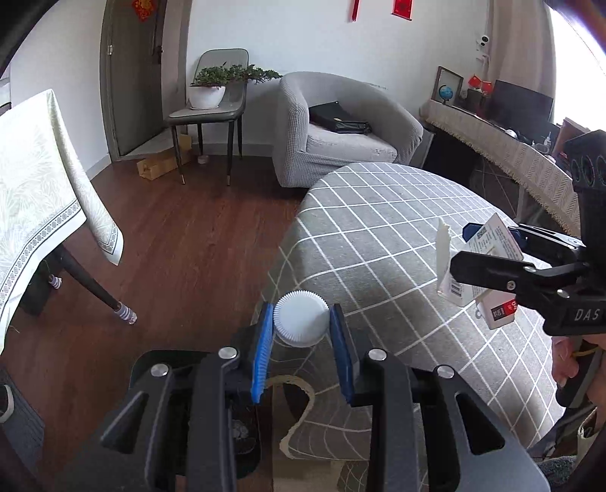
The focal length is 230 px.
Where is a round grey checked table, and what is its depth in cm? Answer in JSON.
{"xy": [379, 235], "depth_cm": 22.9}
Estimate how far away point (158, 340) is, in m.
0.592
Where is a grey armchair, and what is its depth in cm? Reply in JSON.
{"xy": [347, 145], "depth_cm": 97.7}
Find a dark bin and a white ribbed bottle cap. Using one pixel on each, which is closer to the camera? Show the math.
Dark bin: pixel (242, 428), depth: about 43.5 cm
White ribbed bottle cap: pixel (301, 324), depth: about 11.6 cm
Compare the depths: 11.6 < 43.5
Closer: white ribbed bottle cap
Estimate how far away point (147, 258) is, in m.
0.815
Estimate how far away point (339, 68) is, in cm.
117.0
